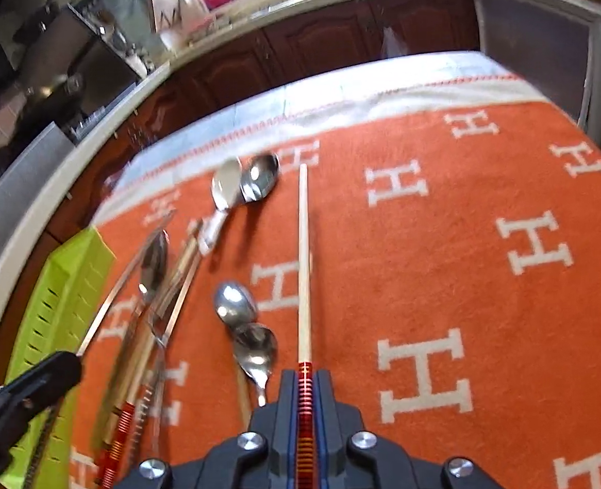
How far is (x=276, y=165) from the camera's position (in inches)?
11.51

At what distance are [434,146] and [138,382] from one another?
0.306 meters

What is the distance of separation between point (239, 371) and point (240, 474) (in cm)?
11.9

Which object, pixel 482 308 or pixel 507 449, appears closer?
pixel 507 449

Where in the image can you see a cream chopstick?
(303, 261)

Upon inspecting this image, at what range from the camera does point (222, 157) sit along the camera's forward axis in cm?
37.3

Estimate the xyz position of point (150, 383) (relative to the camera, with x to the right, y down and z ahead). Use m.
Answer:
(-0.109, 0.096, 0.193)

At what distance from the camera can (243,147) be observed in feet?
1.209

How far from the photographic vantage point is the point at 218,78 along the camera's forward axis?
3.318 ft

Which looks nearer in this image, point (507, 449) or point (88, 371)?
point (507, 449)

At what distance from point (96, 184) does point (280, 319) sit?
613 mm

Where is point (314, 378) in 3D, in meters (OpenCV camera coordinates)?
(0.005, 0.049, 0.108)

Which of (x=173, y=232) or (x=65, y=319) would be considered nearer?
(x=65, y=319)

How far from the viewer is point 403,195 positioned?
223 millimetres

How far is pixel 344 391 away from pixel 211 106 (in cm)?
118.0

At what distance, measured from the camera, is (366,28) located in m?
0.874

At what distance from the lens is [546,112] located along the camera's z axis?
9.30 inches

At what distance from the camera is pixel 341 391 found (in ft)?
0.488
